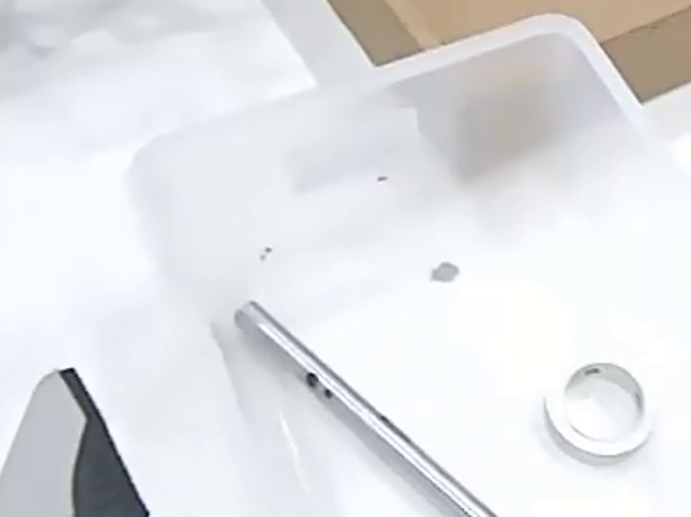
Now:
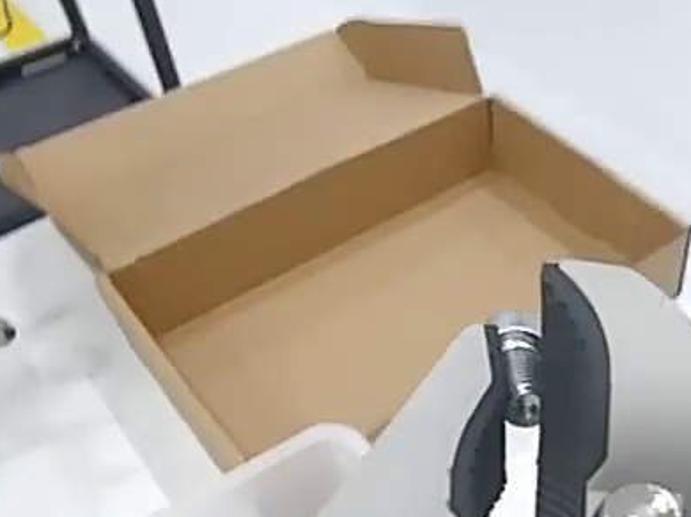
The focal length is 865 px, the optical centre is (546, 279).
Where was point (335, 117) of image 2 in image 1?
out of view
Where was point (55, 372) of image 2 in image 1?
out of view
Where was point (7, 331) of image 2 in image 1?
out of view
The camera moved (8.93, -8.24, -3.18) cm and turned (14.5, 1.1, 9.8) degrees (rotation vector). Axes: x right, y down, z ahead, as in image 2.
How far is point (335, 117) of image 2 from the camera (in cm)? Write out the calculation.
In image 1: out of view, so can't triangulate
Estimated depth ≈ 71.6 cm
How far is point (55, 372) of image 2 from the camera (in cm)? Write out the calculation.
In image 1: out of view, so can't triangulate
Estimated depth ≈ 56.3 cm
